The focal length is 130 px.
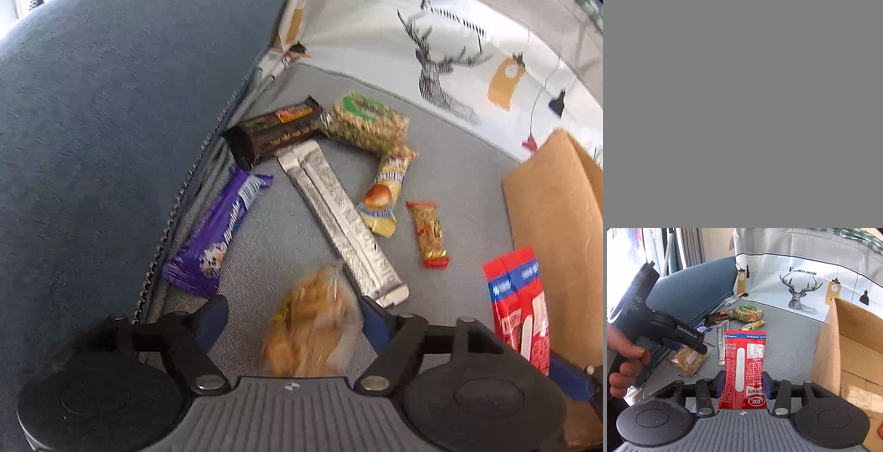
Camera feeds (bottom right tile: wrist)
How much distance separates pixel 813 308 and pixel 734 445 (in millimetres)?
529

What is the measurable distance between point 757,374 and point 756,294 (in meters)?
0.478

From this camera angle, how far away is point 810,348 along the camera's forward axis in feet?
1.001

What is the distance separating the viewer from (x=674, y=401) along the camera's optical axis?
0.060 m

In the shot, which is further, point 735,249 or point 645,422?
point 735,249

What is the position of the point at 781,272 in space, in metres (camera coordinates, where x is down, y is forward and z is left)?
(-0.312, 0.489, -0.170)

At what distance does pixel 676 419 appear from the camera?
0.046 meters

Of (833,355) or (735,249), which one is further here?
(735,249)

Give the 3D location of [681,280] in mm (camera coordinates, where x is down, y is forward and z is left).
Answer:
(-183, 309, 180)

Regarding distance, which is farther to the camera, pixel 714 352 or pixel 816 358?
pixel 714 352

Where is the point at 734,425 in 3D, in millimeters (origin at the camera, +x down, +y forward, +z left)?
(36, 48, 4)

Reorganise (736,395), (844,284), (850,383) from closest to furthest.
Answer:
(736,395) → (850,383) → (844,284)

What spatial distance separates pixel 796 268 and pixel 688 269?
1.434ft

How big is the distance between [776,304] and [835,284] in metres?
0.279

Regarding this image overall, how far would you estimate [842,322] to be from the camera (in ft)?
0.903

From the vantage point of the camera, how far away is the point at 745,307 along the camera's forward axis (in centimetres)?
39.3

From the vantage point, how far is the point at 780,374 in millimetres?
257

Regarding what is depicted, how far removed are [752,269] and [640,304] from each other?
1.827 ft

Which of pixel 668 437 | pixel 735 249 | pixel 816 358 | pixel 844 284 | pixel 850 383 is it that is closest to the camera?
pixel 668 437

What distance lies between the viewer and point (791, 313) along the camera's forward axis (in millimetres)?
430

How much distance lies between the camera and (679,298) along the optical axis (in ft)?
0.974

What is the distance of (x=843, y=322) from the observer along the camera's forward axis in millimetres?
272

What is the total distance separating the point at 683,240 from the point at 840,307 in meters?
0.969
